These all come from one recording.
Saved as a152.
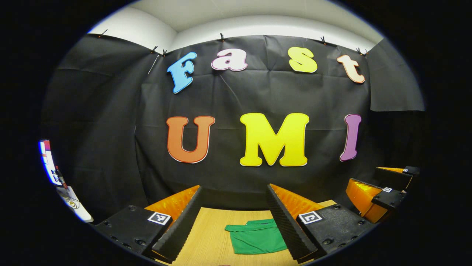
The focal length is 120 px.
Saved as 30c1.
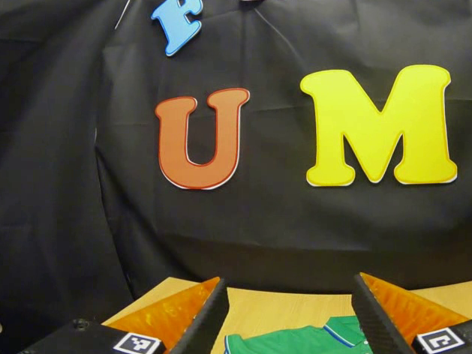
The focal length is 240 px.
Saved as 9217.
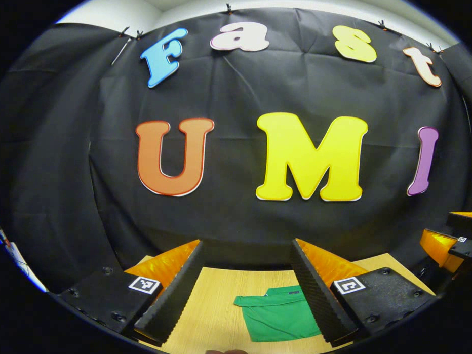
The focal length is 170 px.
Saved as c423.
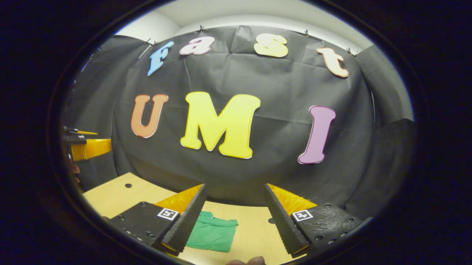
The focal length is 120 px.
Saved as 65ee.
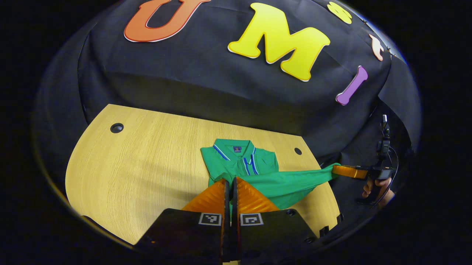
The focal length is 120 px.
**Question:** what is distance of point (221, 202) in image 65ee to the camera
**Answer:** roughly 9.4 cm

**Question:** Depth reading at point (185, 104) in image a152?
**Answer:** roughly 38.2 cm

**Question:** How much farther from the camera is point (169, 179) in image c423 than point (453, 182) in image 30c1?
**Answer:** 22.3 cm

